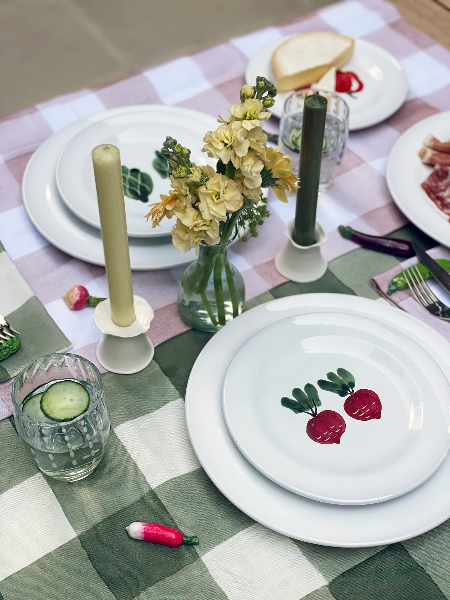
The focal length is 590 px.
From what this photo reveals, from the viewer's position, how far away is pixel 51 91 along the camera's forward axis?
263cm

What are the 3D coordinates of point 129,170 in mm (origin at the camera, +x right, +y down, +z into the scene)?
(-170, -231, 1059)

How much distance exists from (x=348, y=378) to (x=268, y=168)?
298 millimetres

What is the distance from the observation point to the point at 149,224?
38.6 inches

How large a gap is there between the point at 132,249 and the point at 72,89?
1924mm

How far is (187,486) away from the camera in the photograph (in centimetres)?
74

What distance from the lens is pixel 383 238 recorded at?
1.03 metres

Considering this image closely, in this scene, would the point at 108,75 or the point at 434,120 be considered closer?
the point at 434,120

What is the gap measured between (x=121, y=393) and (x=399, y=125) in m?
0.84

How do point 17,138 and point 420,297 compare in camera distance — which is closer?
point 420,297

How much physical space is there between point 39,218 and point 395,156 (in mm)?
672

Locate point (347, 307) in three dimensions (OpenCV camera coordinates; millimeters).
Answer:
(187, 11, 900)

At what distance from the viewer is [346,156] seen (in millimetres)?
1195

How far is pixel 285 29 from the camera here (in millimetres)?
1477

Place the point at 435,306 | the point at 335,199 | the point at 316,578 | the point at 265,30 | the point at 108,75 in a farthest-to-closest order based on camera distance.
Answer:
1. the point at 108,75
2. the point at 265,30
3. the point at 335,199
4. the point at 435,306
5. the point at 316,578

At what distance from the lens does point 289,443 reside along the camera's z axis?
0.73 meters

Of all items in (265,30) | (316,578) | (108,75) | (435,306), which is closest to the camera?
(316,578)

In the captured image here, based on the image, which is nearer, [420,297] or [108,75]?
[420,297]

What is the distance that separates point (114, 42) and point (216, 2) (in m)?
0.66

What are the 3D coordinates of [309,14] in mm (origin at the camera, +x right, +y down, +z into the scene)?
(218, -734, 1523)

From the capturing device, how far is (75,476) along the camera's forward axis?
73 cm

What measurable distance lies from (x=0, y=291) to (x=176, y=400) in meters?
0.35

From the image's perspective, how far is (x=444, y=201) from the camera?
104cm
